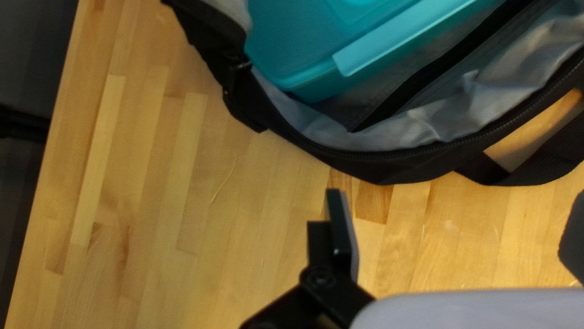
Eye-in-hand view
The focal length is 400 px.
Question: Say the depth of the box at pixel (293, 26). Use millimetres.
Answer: It's 271 millimetres away.

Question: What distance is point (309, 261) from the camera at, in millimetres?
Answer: Depth: 118 millimetres.

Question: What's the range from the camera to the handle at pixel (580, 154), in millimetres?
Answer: 279 millimetres or so.

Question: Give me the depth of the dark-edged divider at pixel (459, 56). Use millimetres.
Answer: It's about 303 millimetres away.

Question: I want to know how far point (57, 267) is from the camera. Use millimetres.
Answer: About 446 millimetres from the camera.

